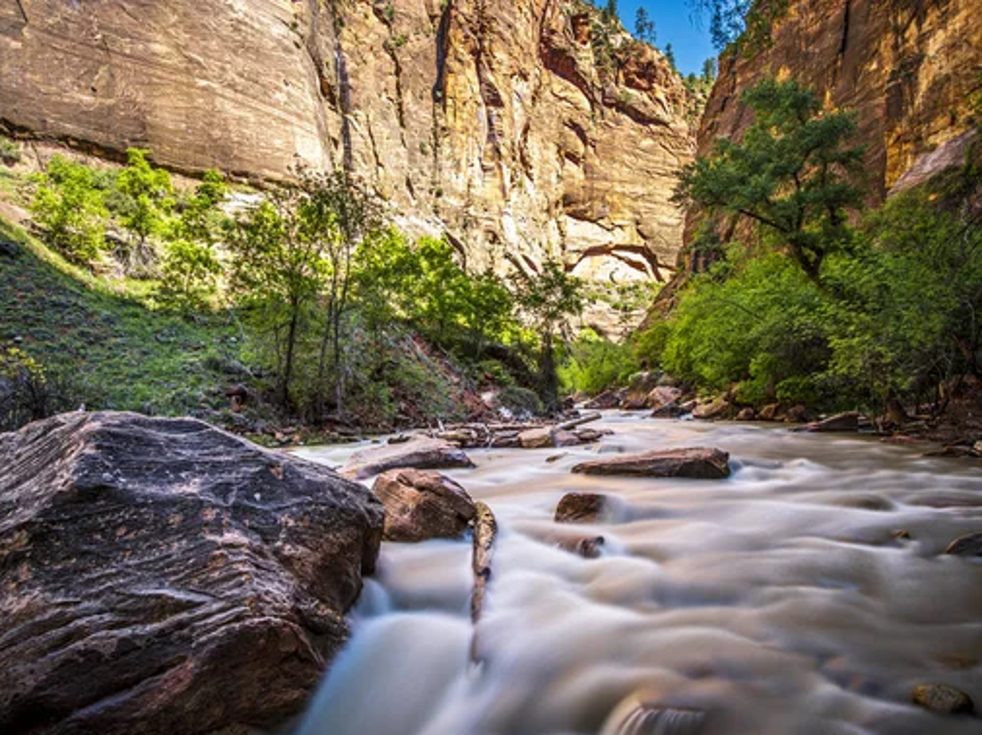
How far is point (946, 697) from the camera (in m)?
2.134
